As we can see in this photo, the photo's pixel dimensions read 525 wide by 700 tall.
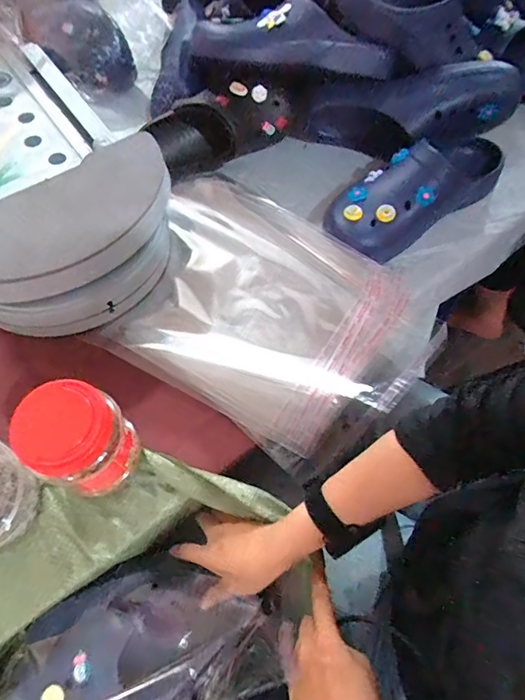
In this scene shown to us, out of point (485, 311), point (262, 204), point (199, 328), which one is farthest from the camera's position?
point (485, 311)

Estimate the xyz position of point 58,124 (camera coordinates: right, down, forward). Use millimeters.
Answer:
(-307, -340, 668)

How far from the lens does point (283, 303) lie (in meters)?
0.62

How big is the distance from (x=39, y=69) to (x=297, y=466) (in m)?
0.73

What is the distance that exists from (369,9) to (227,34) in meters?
0.20

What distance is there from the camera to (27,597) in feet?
1.48

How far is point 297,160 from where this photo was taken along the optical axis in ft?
2.36

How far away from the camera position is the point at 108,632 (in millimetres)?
465

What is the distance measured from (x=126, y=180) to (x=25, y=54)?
379 mm

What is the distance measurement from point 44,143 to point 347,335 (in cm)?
51.9

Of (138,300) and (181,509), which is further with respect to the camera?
(138,300)

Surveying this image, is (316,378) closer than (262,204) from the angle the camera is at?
Yes

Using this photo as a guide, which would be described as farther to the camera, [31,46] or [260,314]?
[31,46]

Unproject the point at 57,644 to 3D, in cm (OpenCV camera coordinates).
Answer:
(-21.1, 30.5, 46.1)

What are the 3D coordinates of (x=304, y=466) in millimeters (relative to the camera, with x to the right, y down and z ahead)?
(49, 136, 523)

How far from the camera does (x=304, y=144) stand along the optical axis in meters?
0.73

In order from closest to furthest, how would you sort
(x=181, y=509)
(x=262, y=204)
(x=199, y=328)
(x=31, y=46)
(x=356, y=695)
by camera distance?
(x=356, y=695)
(x=181, y=509)
(x=199, y=328)
(x=262, y=204)
(x=31, y=46)

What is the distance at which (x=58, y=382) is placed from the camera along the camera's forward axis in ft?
1.38

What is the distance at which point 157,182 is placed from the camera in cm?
57.9

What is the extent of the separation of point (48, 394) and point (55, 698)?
0.962 ft

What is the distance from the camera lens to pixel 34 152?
643 mm

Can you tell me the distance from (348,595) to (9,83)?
85.8 cm

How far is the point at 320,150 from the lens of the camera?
2.411 ft
